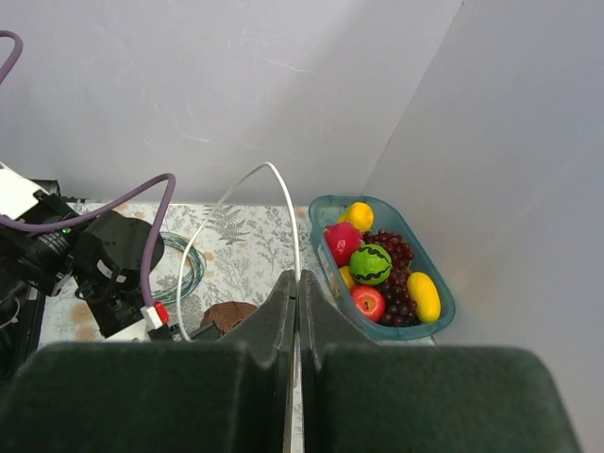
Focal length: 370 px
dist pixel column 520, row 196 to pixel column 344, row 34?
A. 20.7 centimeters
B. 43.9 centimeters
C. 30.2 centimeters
B. 43.9 centimeters
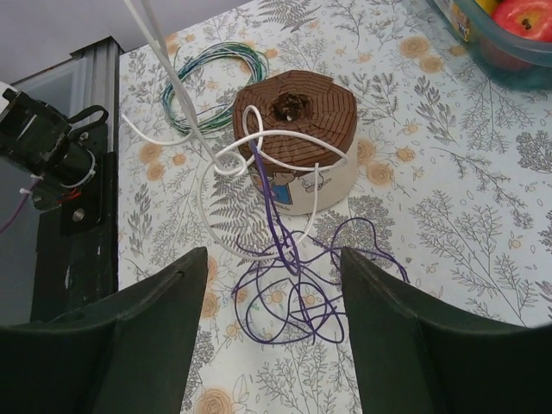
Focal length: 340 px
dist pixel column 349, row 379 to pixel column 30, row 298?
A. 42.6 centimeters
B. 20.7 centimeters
A. 42.6 centimeters
